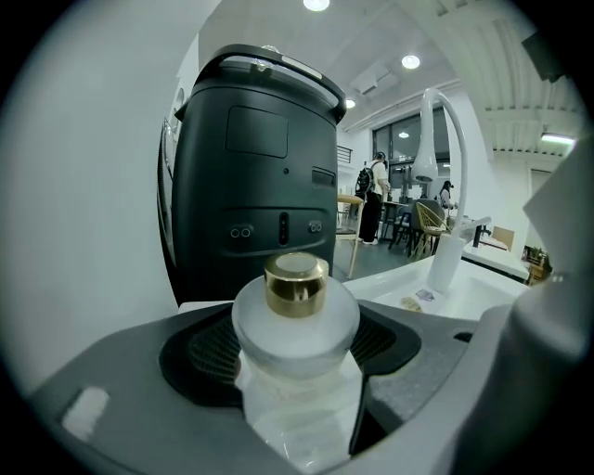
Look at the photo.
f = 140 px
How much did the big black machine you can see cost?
I can't tell from the photo.
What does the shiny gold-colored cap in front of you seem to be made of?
It seems to be made of metal, or plastic with a metallic finish.
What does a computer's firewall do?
It monitors network traffic and blocks connections that aren't allowed by its rules.
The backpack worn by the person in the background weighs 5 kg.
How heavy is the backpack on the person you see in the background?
The backpack weighs 5 kg.
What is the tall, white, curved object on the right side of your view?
It looks like a faucet with an arched neck.
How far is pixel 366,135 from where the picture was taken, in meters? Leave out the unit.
4.95
